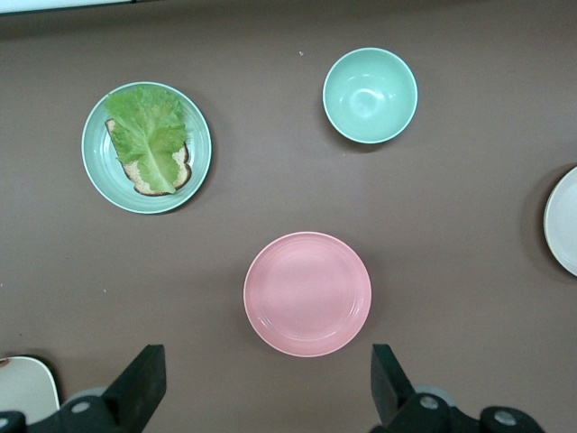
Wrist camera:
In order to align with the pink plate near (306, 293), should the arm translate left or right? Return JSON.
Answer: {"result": "right"}
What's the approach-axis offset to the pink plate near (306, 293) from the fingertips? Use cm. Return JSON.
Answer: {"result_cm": 39.1}
